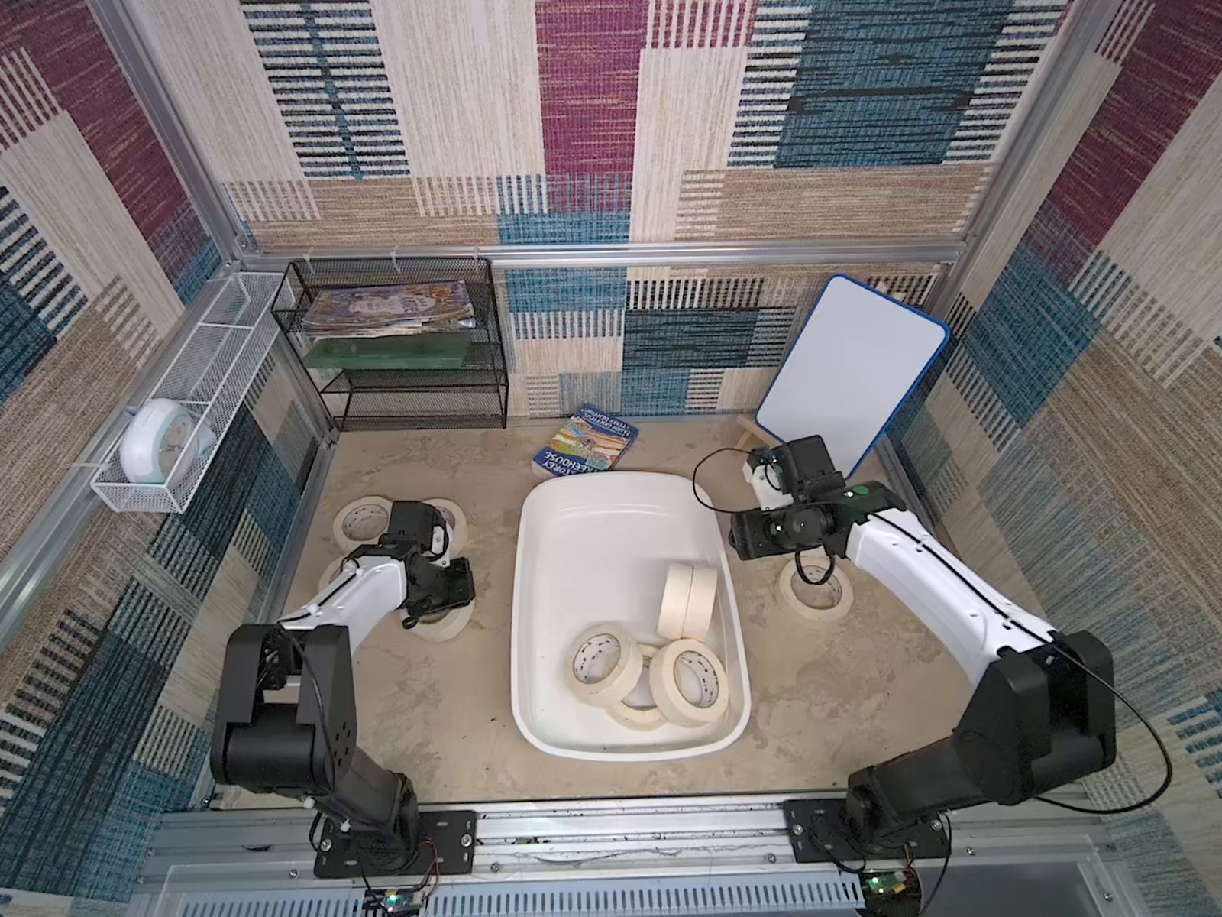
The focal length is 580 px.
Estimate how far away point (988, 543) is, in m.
0.964
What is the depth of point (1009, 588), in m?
0.893
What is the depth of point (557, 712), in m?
0.846
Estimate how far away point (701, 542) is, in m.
1.022
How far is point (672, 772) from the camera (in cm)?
80.4
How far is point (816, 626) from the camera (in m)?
0.936
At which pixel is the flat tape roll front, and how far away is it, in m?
(632, 716), 0.819 m
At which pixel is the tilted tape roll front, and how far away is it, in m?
(689, 684), 0.875 m
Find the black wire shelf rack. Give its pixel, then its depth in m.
(439, 367), 0.953 m
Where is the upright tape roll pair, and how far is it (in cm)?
(686, 609), 84.8 cm
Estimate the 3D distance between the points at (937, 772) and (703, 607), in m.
0.347
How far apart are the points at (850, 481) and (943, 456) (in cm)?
21.9
